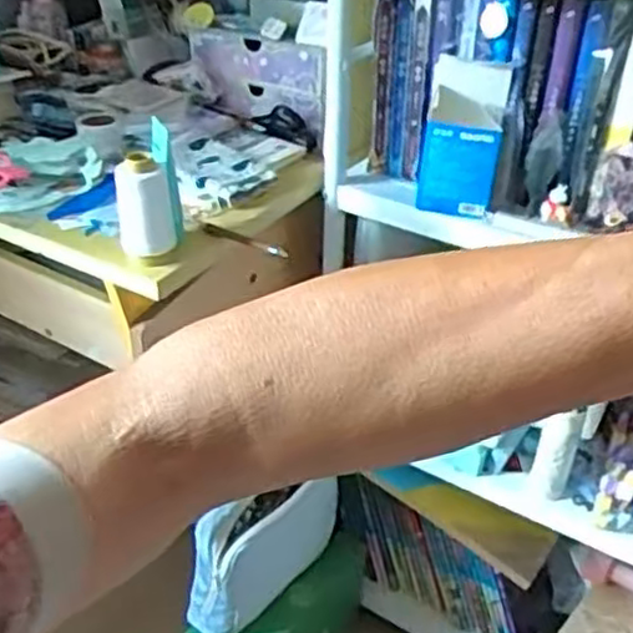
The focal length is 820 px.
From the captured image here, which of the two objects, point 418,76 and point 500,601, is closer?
point 418,76

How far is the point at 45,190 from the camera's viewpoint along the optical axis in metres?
0.924

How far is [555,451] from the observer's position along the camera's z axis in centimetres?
95.4

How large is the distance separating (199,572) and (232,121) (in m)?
0.565

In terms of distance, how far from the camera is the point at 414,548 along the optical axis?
3.907 feet

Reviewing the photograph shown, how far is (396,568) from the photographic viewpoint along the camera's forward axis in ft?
4.059

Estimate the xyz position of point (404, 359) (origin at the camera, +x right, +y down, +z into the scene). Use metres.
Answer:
(0.029, 0.014, 0.273)

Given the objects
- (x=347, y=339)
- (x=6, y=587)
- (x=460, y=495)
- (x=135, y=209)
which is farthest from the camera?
(x=460, y=495)

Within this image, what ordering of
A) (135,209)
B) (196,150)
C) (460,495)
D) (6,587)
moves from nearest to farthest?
(6,587) < (135,209) < (196,150) < (460,495)

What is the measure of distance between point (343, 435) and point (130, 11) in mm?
971

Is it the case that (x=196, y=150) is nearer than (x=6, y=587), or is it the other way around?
(x=6, y=587)

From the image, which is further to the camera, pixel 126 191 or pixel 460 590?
pixel 460 590

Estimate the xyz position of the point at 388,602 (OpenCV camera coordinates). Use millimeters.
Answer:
(112, 446, 1260)

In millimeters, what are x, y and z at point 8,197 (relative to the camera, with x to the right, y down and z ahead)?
(-332, -128, 888)

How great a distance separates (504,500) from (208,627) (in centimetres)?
40.7

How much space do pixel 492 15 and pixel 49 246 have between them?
49.5 cm

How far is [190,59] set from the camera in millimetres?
1054

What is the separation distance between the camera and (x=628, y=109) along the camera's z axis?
0.815m

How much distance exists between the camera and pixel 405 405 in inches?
10.79

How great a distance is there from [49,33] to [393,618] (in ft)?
3.223

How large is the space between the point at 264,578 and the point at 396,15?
0.676m

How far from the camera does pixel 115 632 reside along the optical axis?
122.2cm

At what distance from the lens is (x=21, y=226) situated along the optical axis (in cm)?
84.3
